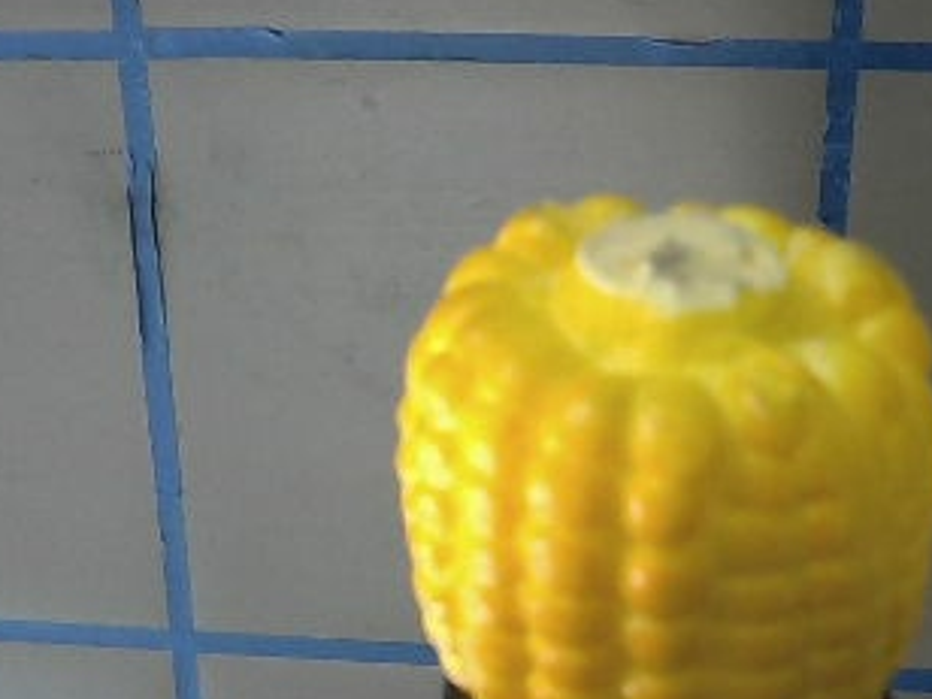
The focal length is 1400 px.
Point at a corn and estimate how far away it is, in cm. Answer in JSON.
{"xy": [673, 458], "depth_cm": 10.7}
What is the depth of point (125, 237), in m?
0.500
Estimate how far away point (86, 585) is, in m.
0.547
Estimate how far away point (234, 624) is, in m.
0.547
